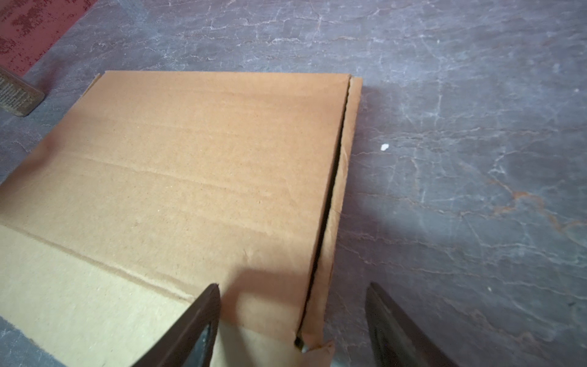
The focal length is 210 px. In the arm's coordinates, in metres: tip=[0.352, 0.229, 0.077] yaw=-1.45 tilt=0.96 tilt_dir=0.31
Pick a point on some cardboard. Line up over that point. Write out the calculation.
Cardboard: at (176, 190)
Where the gripper would land: (288, 295)
Error right in the image ≈ -0.076 m
Error up in the image ≈ 0.058 m
Image right, in the arm's axes = (cos(yaw), sin(yaw)) = (cos(-1.45), sin(-1.45)) = (0.121, -0.993)
Image up, in the arm's axes = (-sin(yaw), cos(yaw)) = (0.993, 0.121)
Move = error right * image right + error up * image up = -0.076 * (0.121, -0.993) + 0.058 * (0.993, 0.121) = (0.048, 0.082) m
Target = tip + move = (0.352, 0.229) + (0.048, 0.082) = (0.400, 0.311) m
Distance to move = sqrt(0.048^2 + 0.082^2) = 0.095 m
Already lined up (within 0.02 m)? 0.095 >= 0.02, so no
